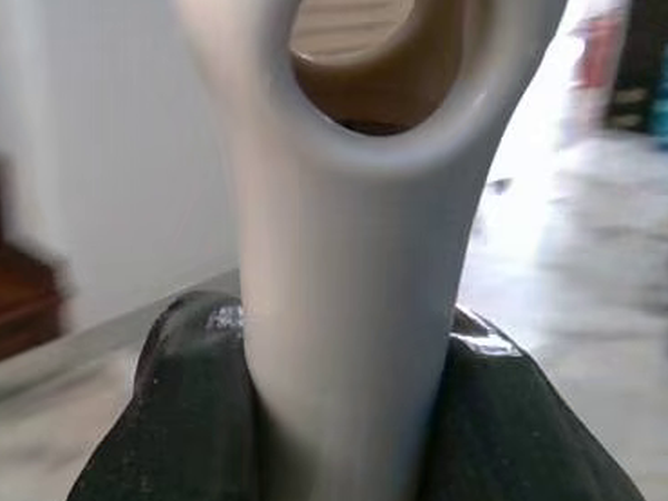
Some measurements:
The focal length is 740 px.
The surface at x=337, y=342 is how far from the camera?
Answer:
approx. 6.6 centimetres
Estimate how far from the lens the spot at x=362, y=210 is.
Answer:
approx. 6.0 centimetres
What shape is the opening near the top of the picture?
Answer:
A rounded oval
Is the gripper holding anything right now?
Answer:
Yes, it seems to be holding a smooth, pale handle-like object between its fingers.
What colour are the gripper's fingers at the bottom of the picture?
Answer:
Black
